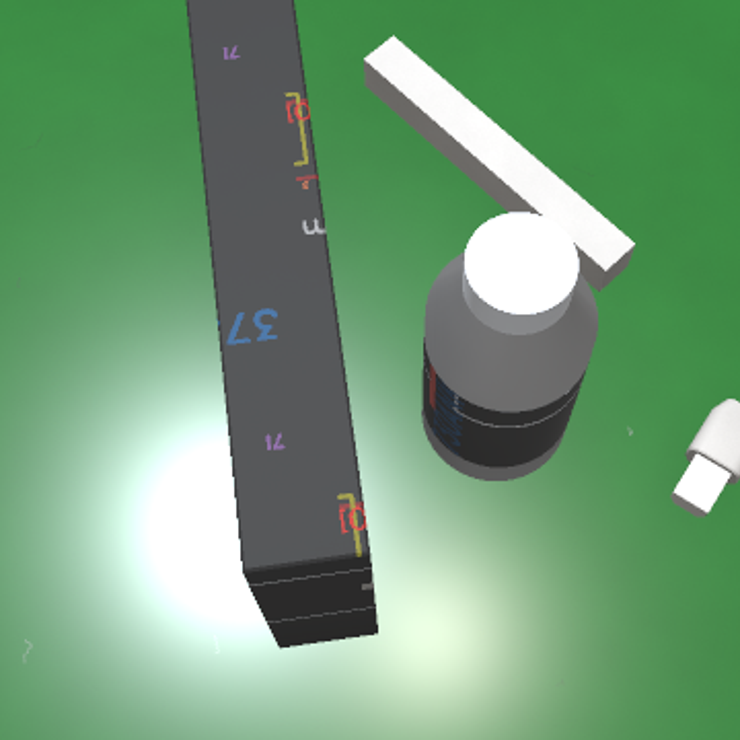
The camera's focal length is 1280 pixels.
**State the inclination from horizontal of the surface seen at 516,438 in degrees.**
90 deg

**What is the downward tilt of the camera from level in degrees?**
67 deg

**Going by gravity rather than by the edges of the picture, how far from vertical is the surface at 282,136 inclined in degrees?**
90 deg

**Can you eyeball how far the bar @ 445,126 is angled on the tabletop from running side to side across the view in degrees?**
47 deg

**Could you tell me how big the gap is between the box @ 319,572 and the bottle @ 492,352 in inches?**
1 inch

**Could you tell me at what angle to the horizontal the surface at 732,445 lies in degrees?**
1 deg

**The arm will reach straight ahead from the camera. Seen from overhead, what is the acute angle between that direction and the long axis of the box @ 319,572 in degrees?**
4 deg

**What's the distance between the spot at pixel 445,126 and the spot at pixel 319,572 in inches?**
8 inches

